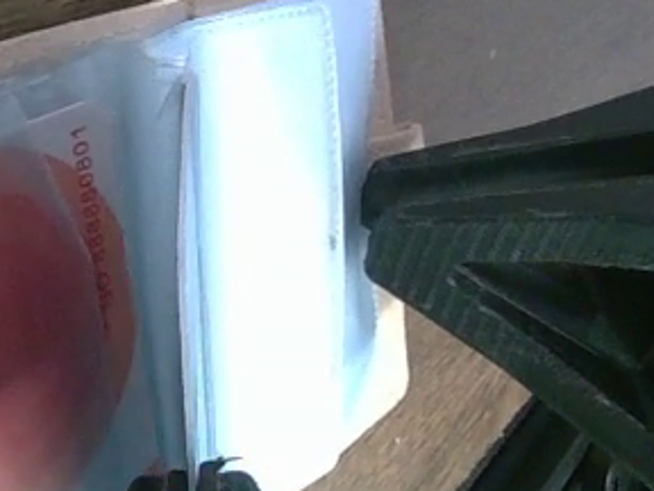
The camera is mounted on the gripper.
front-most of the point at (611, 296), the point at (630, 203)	The point at (630, 203).
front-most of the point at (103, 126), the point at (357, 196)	The point at (103, 126).
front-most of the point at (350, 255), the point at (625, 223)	The point at (625, 223).
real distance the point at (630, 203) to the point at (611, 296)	0.040 m.
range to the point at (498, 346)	0.171 m.
